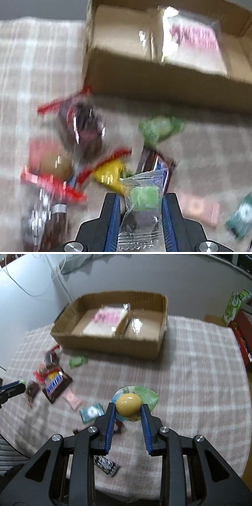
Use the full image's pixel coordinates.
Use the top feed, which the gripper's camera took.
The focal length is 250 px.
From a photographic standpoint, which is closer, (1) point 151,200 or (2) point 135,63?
(1) point 151,200

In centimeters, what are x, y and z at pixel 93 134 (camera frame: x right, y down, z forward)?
(-2.6, 0.7, 19.8)

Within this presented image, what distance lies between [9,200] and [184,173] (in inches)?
6.29

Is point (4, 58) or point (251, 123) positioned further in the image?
point (251, 123)

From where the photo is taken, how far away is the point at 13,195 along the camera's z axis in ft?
0.60

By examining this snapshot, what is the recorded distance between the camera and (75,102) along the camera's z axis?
20.5 centimetres

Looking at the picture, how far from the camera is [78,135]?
0.635 feet

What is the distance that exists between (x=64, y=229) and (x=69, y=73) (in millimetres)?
162

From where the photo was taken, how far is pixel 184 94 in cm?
25.4

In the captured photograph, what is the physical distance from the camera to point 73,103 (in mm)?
205

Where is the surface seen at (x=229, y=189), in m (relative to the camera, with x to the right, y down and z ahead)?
(0.105, 0.064, 0.234)

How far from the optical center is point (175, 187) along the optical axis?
222mm

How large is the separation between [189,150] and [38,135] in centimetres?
14.8

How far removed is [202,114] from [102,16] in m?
0.18

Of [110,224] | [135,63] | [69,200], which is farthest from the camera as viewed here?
[135,63]

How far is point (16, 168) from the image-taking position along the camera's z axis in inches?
7.68

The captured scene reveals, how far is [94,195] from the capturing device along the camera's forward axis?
200 mm

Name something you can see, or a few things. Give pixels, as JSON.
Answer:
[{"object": "clear-wrapped green candy", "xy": [144, 197]}]
